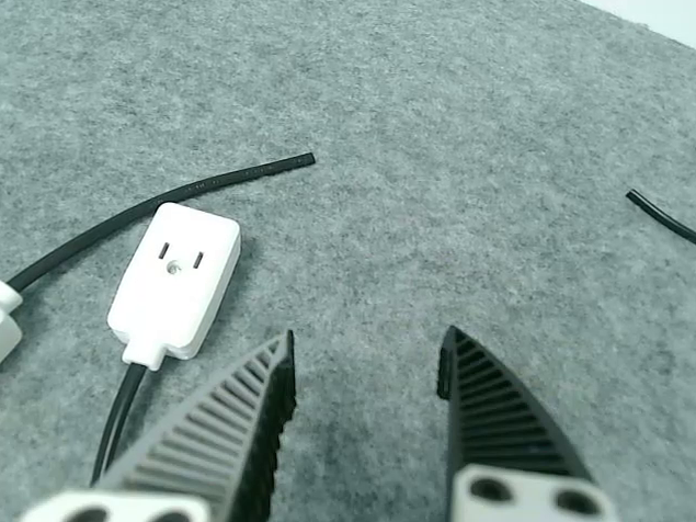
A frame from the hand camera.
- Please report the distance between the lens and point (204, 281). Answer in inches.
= 6
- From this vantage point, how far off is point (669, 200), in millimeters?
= 251
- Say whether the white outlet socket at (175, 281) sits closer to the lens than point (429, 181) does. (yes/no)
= yes
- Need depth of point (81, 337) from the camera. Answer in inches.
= 6
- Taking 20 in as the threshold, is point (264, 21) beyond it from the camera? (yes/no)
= no
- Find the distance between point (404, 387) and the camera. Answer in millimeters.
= 175
